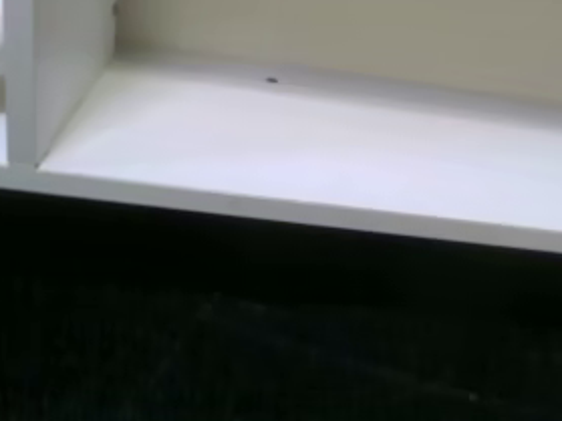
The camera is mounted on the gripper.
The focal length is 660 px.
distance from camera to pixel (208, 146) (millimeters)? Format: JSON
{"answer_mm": 356}

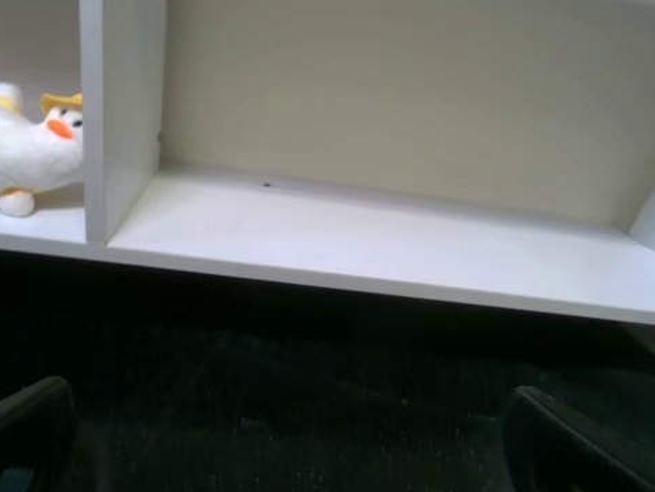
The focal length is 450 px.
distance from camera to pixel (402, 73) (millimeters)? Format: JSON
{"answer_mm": 461}

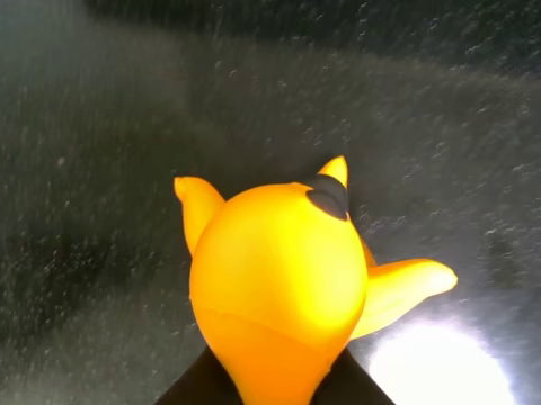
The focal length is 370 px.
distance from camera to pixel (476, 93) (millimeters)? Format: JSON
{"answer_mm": 201}

